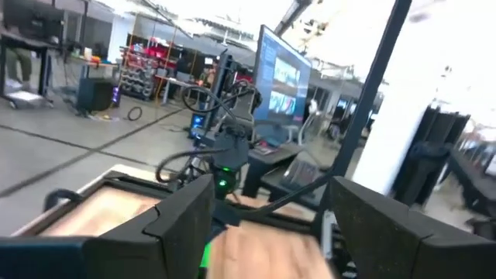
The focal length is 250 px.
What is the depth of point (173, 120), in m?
4.652
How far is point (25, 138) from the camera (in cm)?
257.1
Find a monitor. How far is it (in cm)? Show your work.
Location: (283, 68)
Endpoints: (275, 120), (286, 43)
Span in pixels = sqrt((286 - 275)^2 + (120 - 43)^2) = 78 px
True span: about 38.3 cm
Depth = focal length * true span / span in pixels = 250 * 38.3 / 78 = 122.8 cm
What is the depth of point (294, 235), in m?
0.808
